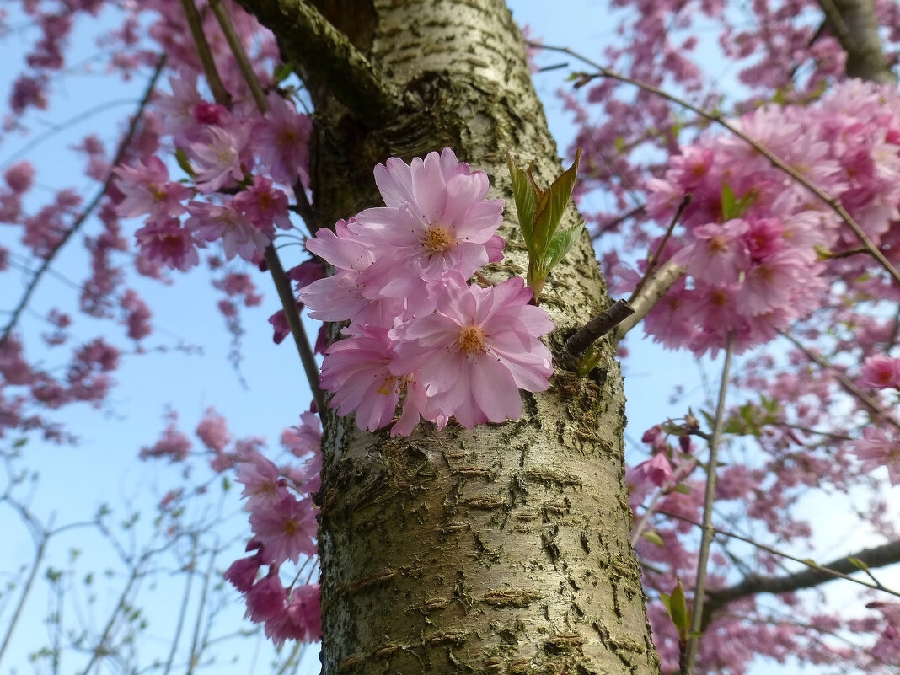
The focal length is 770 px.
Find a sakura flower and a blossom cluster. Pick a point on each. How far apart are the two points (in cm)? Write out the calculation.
Sakura flower: at (478, 351), depth ≈ 17.7 cm
Blossom cluster: at (426, 305), depth ≈ 17.1 cm
Gap across the image ≈ 1.6 cm
Depth gap = 17.7 - 17.1 = 0.6 cm
Distance = √(gap across the image² + depth gap²) = √(1.6² + 0.6²) = 1.7 cm
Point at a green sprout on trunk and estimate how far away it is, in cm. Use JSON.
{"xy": [543, 220], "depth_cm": 17.8}
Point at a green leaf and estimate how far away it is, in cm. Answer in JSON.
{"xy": [554, 207], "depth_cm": 17.7}
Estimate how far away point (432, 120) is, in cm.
25.4
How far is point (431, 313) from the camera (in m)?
0.169
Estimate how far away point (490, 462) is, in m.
0.182
